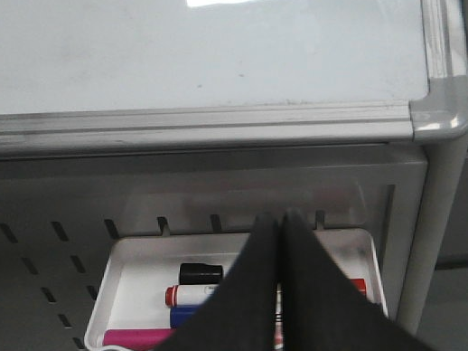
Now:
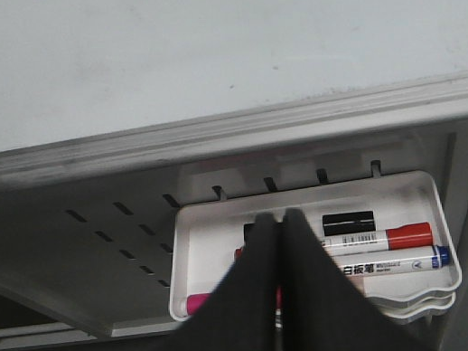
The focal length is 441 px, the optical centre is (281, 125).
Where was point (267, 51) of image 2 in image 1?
[236, 60]
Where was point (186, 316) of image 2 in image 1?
[102, 347]
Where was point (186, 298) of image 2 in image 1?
[104, 332]
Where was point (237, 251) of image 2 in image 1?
[169, 290]
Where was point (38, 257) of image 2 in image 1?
out of view
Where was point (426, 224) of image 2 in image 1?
[362, 281]
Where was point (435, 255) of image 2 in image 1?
hidden
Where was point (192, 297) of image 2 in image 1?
[112, 331]
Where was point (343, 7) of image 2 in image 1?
[306, 35]
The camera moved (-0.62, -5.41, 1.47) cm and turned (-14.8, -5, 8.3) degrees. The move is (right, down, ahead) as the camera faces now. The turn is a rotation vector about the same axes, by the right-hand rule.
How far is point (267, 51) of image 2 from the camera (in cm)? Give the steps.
In image 1: (236, 60)
Lens distortion: small
Without the rotation = (236, 60) rotated by (14.8, 5, -8.3) degrees = (255, -58)
Parallax in y = -58 − 51 = -109 px
Pixels from centre = -58 − 125 = -183 px
Depth = (focal length × move down − pixels from centre × move ahead) / parallax = (441 × (-5.41) − (-183) × 1.47) / (-109) = (-2385.81 − (-269.01)) / (-109) = -2116.8 / (-109) = 19.4 cm
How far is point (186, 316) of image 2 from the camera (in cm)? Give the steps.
In image 1: (102, 347)
Lens distortion: small
Without the rotation = (102, 347) rotated by (14.8, 5, -8.3) degrees = (181, 232)
Parallax in y = 232 − 316 = -84 px
Pixels from centre = 232 − 125 = 107 px
Depth = (focal length × move down − pixels from centre × move ahead) / parallax = (441 × (-5.41) − 107 × 1.47) / (-84) = (-2385.81 − 157.29) / (-84) = -2543.1 / (-84) = 30.3 cm
